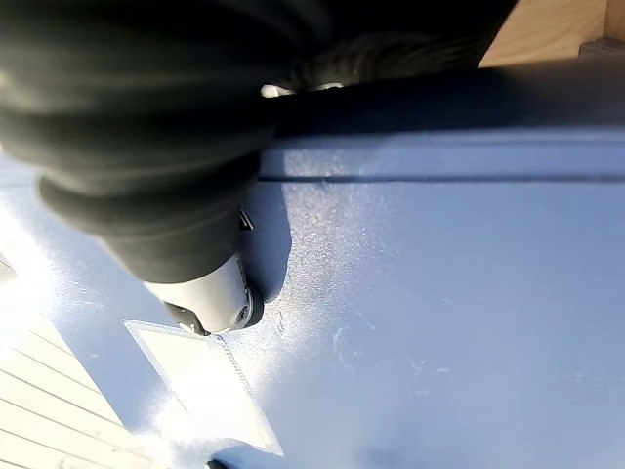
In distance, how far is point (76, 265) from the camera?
136 mm

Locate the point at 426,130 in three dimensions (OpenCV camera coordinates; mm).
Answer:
(27, -24, 64)

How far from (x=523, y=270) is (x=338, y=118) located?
2.25 inches

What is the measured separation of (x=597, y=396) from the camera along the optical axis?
3.28 inches

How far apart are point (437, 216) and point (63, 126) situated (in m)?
0.08

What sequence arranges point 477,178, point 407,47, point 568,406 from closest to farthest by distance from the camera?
point 477,178, point 568,406, point 407,47

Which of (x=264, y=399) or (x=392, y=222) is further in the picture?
(x=264, y=399)

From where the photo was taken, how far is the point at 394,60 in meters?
0.11

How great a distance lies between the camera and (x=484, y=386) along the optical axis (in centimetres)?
9.6

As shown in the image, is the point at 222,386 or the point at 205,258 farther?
the point at 222,386

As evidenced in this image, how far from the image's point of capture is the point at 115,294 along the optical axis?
5.54 inches

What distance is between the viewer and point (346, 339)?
0.11m

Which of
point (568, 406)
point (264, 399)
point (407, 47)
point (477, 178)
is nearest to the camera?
point (477, 178)

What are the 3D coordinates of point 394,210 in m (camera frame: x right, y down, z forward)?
(0.024, -0.009, 0.076)

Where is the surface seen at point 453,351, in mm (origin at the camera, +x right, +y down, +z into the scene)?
(47, 31, 92)

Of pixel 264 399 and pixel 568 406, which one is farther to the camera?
pixel 264 399

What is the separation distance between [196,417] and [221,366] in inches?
2.82

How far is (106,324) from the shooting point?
16.0 centimetres

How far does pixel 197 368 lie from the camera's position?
0.509ft

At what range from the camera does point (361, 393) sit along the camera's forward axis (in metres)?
0.12

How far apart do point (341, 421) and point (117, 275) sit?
0.12 m

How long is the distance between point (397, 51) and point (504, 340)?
100 mm

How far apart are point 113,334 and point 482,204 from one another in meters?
0.17
